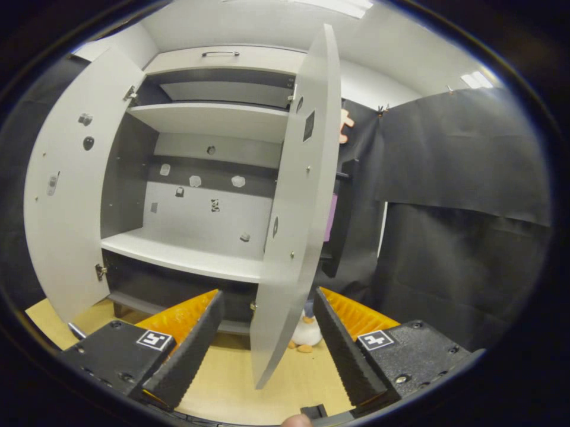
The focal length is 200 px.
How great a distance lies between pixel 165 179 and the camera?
1.742 ft

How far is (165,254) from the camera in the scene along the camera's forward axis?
44.6cm

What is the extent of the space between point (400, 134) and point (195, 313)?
1.132m

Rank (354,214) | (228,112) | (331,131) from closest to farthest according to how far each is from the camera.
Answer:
1. (331,131)
2. (228,112)
3. (354,214)

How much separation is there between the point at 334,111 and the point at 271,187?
456 mm

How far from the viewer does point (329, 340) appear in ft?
0.308

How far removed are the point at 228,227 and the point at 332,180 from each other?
0.498m

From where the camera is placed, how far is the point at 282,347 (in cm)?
16.4

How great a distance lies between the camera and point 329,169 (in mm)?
149

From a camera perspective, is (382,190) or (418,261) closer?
(418,261)

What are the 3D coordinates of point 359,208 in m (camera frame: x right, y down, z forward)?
(0.409, -0.032, 0.977)

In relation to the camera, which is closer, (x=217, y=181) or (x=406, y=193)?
(x=217, y=181)

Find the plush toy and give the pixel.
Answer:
(307,335)

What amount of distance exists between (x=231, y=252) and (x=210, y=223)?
0.129 meters

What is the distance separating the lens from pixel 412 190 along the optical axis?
28.63 inches

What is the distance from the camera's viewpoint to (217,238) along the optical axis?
23.08 inches

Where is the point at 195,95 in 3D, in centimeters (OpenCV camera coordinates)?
(-29.2, -46.5, 47.4)

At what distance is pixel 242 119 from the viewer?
40.6 cm
